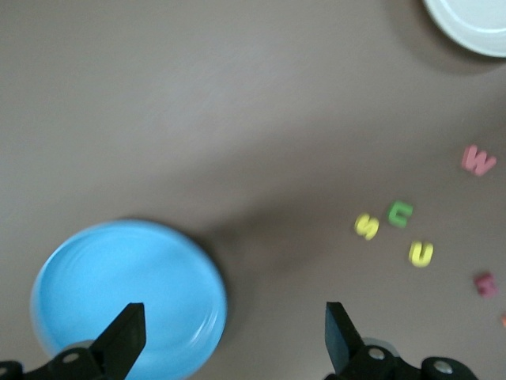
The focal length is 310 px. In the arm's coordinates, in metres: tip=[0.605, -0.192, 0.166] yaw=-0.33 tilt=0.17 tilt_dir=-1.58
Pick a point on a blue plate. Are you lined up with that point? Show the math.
Blue plate: at (120, 263)
Spot straight below the gripper: (236, 211)
Error right in the picture ≈ -0.128 m
Error up in the picture ≈ -0.050 m
Picture right, in the arm's axes = (cos(yaw), sin(yaw)) = (cos(-0.33), sin(-0.33)) = (0.946, -0.324)
Picture up, in the arm's axes = (-sin(yaw), cos(yaw)) = (0.324, 0.946)
Move = error right × picture right + error up × picture up = -0.128 × (0.946, -0.324) + (-0.050) × (0.324, 0.946) = (-0.137, -0.006) m
Target = tip + move = (0.605, -0.192) + (-0.137, -0.006) = (0.468, -0.198) m
Distance to move = √((-0.137)² + (-0.006)²) = 0.137 m
Lined up (within 0.02 m)? 0.137 ≥ 0.02, so no
